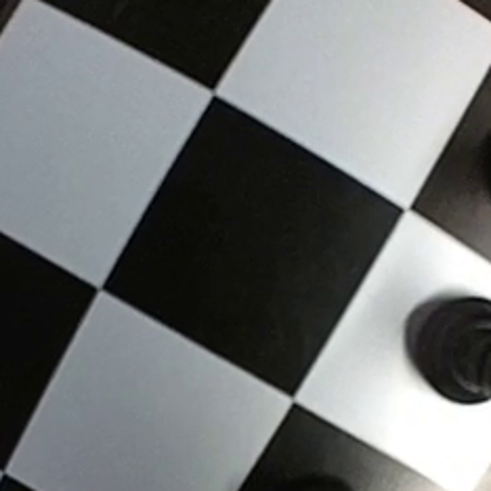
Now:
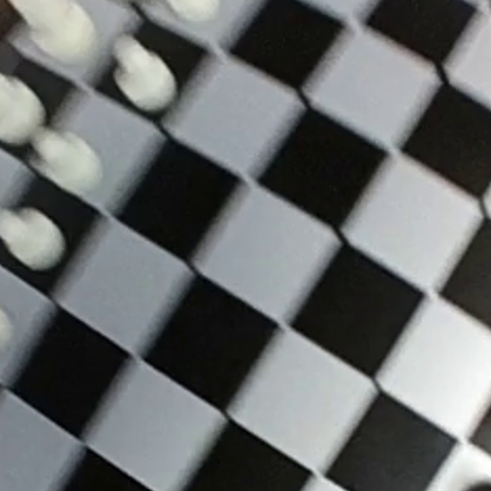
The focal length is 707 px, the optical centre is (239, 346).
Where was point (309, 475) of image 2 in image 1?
[90, 296]
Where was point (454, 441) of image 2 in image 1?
[388, 216]
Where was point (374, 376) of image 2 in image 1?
[217, 84]
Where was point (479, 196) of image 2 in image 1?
out of view
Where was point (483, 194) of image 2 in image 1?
out of view
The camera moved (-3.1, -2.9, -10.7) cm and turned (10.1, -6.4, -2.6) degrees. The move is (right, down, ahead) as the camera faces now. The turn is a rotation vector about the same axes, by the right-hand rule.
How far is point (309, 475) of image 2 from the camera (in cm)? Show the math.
Match in image 1: (90, 296)
Lens distortion: small
Without the rotation = (90, 296) rotated by (-10.1, 6.4, 2.6) degrees = (170, 416)
Shift in x = 170 - 309 = -139 px
Pixels from centre = 170 - 239 = -69 px
Depth = (focal length * move right - pixels from centre * move ahead) / shift = (707 * (-3.1) - (-69) * (-10.7)) / (-139) = (-2191.7 - 738.3) / (-139) = -2930 / (-139) = 21.1 cm
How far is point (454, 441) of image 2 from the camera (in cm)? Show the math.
Match in image 1: (388, 216)
Lens distortion: too large to triangulate
Depth by eye: about 20.4 cm
